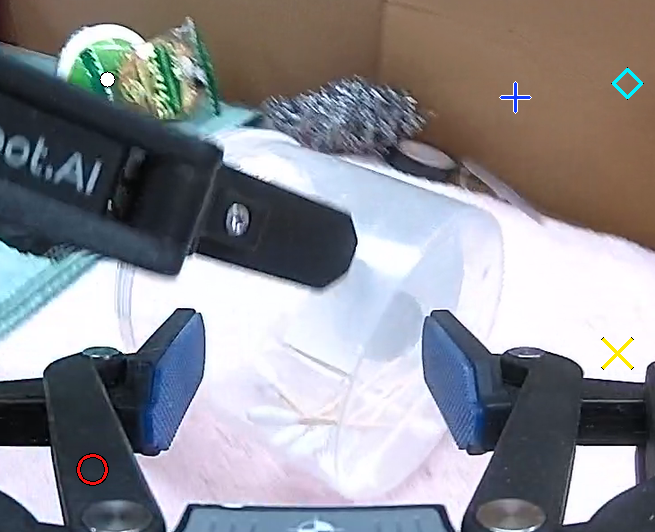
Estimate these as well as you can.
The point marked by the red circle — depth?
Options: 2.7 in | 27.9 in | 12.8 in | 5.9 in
2.7 in
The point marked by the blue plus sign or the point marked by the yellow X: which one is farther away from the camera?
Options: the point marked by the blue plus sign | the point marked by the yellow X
the point marked by the blue plus sign
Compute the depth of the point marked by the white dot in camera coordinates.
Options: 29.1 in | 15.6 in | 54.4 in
15.6 in
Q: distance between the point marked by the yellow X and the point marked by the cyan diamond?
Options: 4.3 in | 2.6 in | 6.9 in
6.9 in
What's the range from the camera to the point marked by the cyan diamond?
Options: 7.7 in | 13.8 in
13.8 in
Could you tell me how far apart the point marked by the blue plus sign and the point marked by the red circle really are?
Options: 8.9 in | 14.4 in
14.4 in
